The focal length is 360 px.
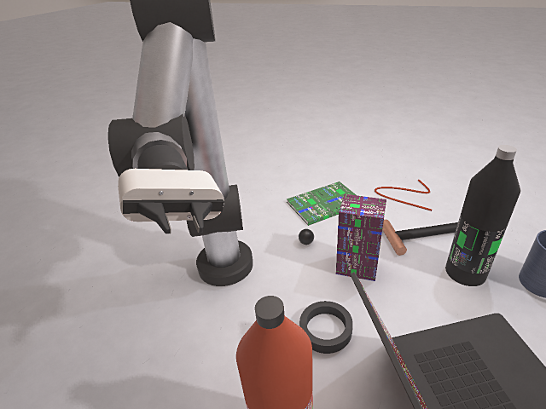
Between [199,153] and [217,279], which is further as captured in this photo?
[217,279]

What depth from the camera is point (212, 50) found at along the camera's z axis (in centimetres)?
271.3

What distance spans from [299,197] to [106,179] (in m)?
0.653

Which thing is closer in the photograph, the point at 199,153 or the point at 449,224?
the point at 199,153

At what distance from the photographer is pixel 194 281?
0.839 m

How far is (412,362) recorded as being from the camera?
0.621m

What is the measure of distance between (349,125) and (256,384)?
126.1cm

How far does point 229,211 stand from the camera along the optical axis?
727 mm

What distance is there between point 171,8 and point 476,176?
59.0 cm

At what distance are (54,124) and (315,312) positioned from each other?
1510mm

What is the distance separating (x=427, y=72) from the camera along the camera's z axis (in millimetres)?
2044

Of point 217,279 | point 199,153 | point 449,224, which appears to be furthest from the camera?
point 449,224

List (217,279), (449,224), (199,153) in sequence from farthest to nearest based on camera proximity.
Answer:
(449,224)
(217,279)
(199,153)

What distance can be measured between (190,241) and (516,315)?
75.5 centimetres

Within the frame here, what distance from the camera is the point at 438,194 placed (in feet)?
3.434

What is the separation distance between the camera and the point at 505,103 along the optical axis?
62.76 inches

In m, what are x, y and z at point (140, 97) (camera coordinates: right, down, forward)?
(-0.195, -0.158, 0.556)

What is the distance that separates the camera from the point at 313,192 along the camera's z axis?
42.42 inches

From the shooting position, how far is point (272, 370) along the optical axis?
0.382m

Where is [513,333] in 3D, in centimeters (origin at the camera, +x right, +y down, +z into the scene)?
(45.0, 24.2, 64.7)

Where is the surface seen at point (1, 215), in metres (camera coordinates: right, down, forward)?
(-0.778, 0.031, 1.114)

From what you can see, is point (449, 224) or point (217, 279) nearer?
point (217, 279)

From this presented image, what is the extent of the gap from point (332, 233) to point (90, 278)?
0.585 meters
